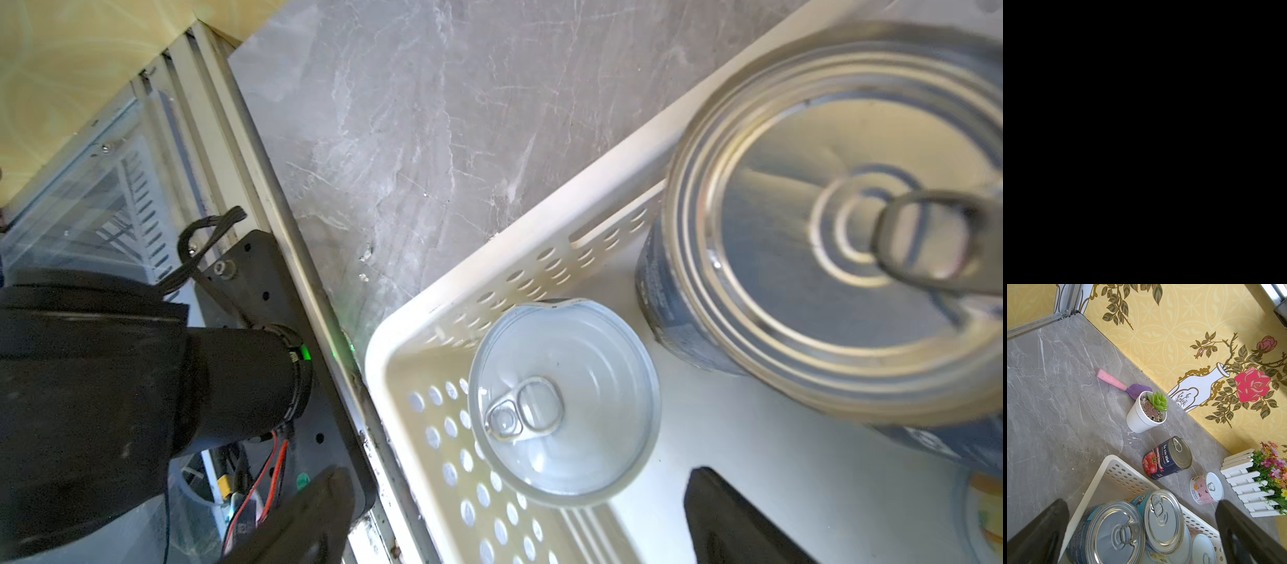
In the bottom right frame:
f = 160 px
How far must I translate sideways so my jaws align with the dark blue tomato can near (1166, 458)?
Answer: 6.1 cm right
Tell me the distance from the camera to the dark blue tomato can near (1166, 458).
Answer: 35.0 cm
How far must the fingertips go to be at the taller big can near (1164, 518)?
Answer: 19.8 cm
